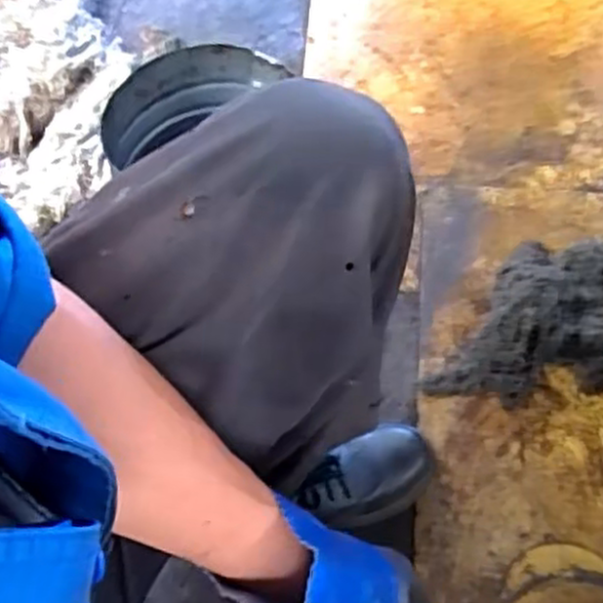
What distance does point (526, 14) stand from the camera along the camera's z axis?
4.179 feet

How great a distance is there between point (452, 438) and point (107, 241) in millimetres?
545

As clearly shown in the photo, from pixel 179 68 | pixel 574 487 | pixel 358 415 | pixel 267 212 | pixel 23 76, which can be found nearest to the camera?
pixel 267 212

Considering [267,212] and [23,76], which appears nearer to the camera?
[267,212]

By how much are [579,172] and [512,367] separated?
0.360 m

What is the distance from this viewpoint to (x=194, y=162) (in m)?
0.426

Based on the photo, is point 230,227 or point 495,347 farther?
point 495,347

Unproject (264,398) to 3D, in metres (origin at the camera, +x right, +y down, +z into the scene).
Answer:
(-0.023, 0.064, 0.475)

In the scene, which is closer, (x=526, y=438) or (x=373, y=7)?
(x=526, y=438)

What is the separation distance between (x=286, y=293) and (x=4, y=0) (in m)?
1.047

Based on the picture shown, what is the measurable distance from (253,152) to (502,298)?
0.573 meters

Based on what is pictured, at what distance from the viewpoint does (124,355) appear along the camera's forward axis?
1.310 feet

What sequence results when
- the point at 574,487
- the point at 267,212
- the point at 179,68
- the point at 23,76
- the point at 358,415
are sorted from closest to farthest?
the point at 267,212 → the point at 358,415 → the point at 574,487 → the point at 179,68 → the point at 23,76

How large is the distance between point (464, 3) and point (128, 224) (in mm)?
1049

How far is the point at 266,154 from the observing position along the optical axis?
16.25 inches

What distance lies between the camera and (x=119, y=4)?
1.349 meters

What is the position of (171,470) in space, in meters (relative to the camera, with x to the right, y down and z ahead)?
(-0.073, 0.095, 0.409)

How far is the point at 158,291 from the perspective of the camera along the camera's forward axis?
424 mm

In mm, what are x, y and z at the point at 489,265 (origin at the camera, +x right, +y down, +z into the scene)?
(246, -42, 996)

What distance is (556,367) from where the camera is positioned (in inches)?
35.29

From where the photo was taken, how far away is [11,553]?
22.5 centimetres

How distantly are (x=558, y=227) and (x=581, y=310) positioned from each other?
16.5cm

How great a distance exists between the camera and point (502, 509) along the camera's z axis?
80.7 centimetres
